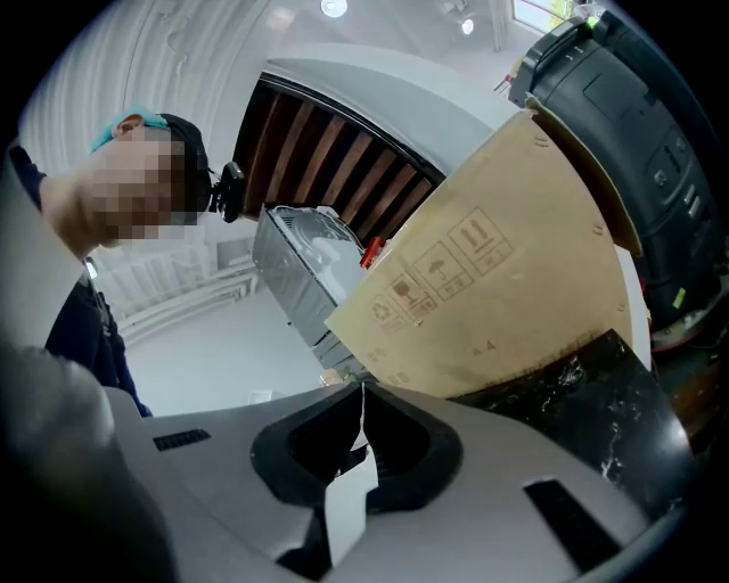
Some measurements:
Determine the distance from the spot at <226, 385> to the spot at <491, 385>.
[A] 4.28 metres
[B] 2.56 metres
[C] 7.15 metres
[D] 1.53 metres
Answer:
B
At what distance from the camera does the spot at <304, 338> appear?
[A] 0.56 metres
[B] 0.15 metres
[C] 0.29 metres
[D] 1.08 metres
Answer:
D
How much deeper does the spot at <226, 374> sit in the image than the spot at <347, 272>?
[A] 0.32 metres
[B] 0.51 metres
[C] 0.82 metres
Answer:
C
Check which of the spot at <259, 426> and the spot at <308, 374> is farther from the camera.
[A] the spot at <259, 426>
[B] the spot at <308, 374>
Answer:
B
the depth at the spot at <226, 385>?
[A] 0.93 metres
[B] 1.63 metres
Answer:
B
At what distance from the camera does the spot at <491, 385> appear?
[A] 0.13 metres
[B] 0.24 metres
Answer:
B
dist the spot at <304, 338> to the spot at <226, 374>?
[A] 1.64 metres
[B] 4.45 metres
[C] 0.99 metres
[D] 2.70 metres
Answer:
A
